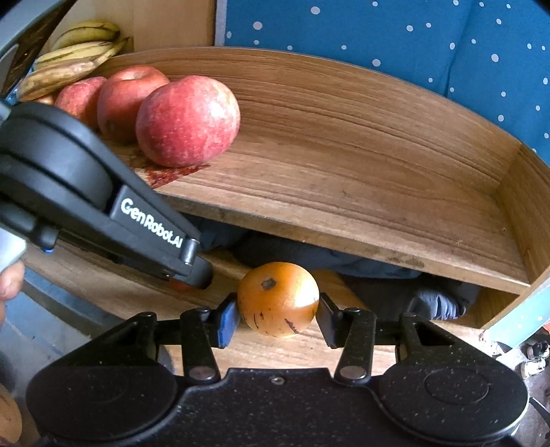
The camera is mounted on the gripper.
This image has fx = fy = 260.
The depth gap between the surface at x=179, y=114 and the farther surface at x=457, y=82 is 2.3 centimeters.
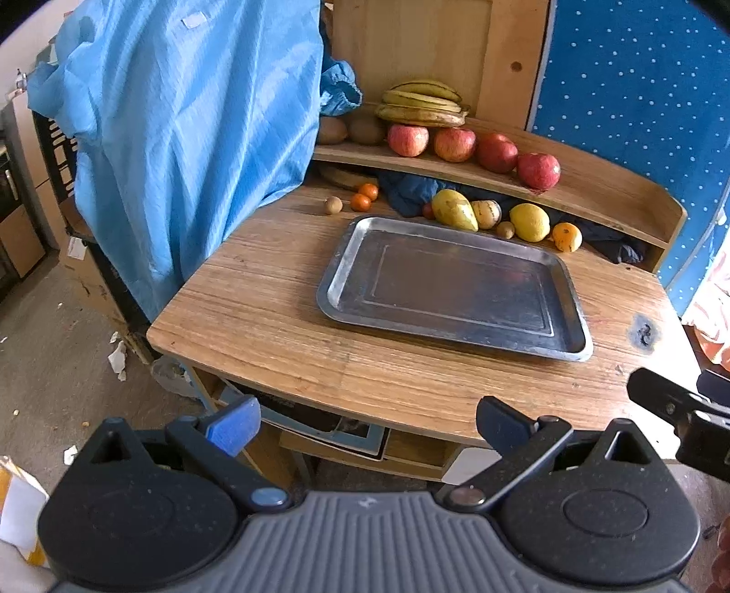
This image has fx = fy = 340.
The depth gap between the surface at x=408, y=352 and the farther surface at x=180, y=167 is 6.7 centimeters.
